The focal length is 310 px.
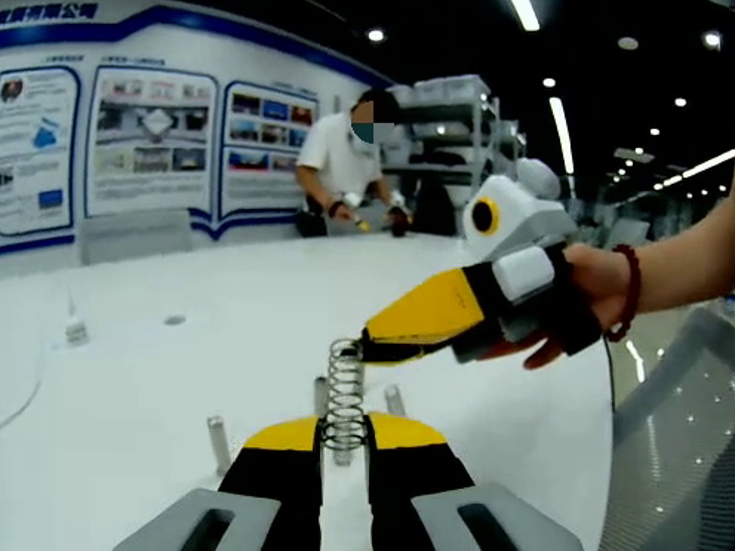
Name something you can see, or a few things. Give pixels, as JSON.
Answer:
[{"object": "steel spring", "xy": [346, 391]}]

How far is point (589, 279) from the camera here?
0.591 ft

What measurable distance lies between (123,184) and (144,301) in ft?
5.394

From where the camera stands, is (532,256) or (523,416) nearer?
(532,256)

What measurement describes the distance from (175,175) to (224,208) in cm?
48.3

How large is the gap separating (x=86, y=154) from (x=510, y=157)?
420.3 centimetres

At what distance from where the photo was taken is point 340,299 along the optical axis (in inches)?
24.59

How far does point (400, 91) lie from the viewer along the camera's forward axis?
250.1 centimetres

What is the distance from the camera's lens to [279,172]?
2.501 metres

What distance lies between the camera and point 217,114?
6.278 feet

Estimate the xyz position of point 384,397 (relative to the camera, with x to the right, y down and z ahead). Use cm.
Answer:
(2.0, 13.1, 32.1)

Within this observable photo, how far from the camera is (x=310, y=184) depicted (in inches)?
58.26

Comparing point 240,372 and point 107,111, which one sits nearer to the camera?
point 240,372

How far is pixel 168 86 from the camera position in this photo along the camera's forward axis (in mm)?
1543

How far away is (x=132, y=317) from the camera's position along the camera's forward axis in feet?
1.388

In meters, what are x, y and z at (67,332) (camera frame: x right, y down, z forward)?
(-0.404, 0.083, 0.276)

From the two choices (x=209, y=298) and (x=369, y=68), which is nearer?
(x=209, y=298)

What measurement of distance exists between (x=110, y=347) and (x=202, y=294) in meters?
0.267
